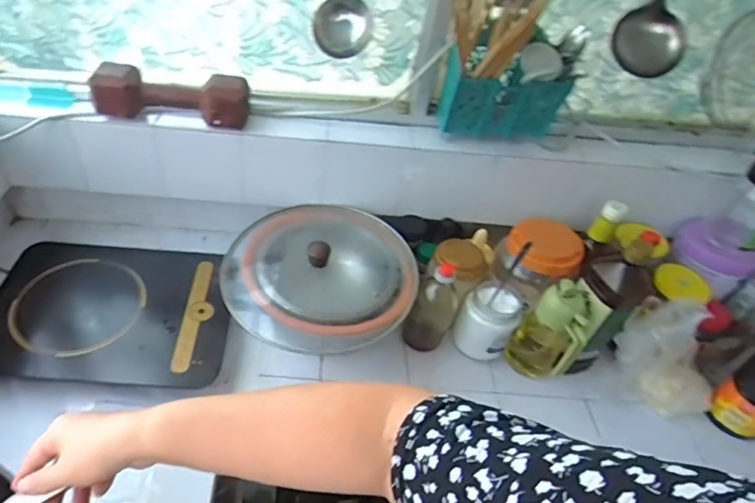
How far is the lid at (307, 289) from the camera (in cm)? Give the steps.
Edge pixels: (219, 276), (419, 276)
Actual size ≈ 33.3 cm
Size in the image = 419 - 219 = 200 px
Focal length ≈ 490 px
Depth = focal length · actual size / size in the image = 490 · 33.3 / 200 = 81.6 cm
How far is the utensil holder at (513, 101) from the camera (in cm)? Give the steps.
Edge pixels: (443, 86), (556, 116)
Actual size ≈ 19.4 cm
Size in the image = √((556 - 443)² + (116 - 86)²) = 117 px
Depth = focal length · actual size / size in the image = 490 · 19.4 / 117 = 81.2 cm
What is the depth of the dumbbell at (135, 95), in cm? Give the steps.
Edge pixels: (89, 87), (249, 104)
Actual size ≈ 27.3 cm
Size in the image = √((249 - 89)² + (104 - 87)²) = 161 px
Depth = focal length · actual size / size in the image = 490 · 27.3 / 161 = 83.1 cm
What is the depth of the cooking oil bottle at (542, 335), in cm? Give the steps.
Edge pixels: (583, 286), (524, 375)
Actual size ≈ 17.6 cm
Size in the image = √((583 - 524)² + (375 - 286)²) = 107 px
Depth = focal length · actual size / size in the image = 490 · 17.6 / 107 = 80.6 cm
